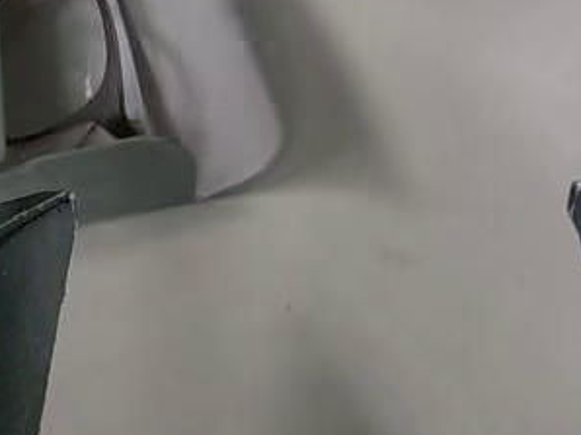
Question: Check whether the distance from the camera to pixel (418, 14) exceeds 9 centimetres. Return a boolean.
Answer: true

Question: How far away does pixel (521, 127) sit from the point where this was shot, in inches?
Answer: 7.8 inches

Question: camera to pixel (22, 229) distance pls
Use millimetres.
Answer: 84 millimetres

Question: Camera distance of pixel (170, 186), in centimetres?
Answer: 16.8 centimetres

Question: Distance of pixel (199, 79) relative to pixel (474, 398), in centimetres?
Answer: 10.0 centimetres

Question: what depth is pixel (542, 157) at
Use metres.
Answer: 0.193 metres

